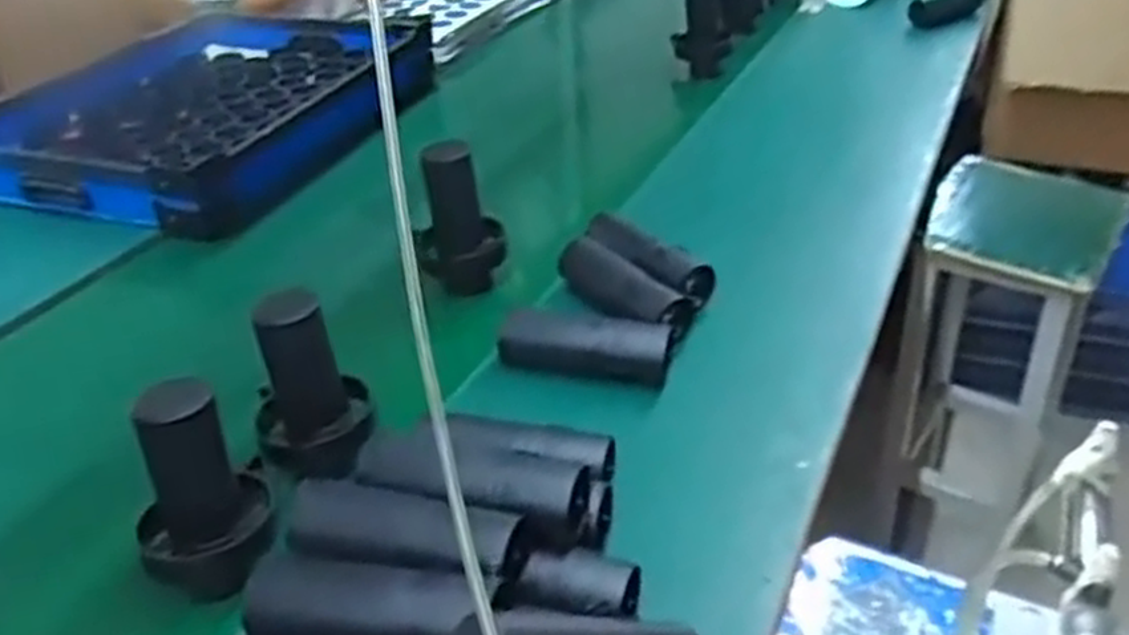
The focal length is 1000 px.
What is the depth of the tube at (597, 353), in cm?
94.6
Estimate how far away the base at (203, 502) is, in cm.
70.7
